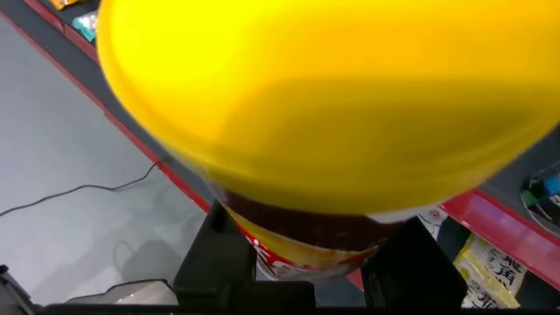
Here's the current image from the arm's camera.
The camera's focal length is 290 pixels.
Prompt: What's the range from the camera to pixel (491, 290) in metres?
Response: The depth is 0.62 m.

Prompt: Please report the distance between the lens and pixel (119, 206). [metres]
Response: Depth: 1.24 m.

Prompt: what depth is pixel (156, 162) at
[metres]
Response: I'd say 1.24 m.

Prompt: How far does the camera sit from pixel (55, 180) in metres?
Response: I'd estimate 1.28 m.

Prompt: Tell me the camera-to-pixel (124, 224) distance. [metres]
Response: The depth is 1.20 m.

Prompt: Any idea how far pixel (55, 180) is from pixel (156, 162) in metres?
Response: Around 0.47 m.

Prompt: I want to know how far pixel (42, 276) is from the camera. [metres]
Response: That's 1.11 m.

